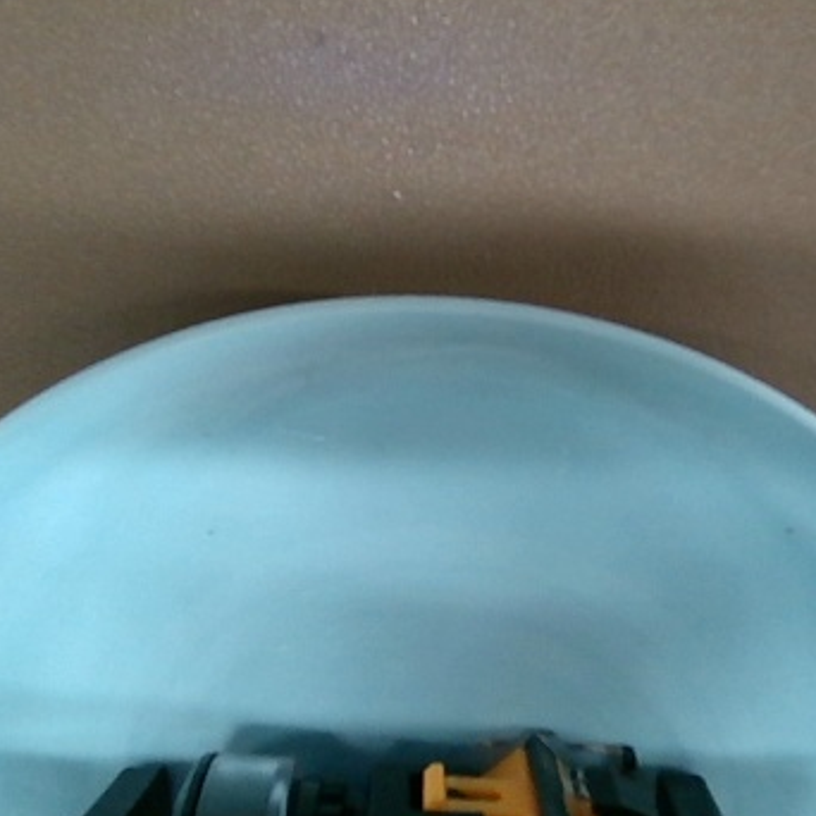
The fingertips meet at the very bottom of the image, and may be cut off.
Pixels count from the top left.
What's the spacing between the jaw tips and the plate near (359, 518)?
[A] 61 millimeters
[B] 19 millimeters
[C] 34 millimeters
A
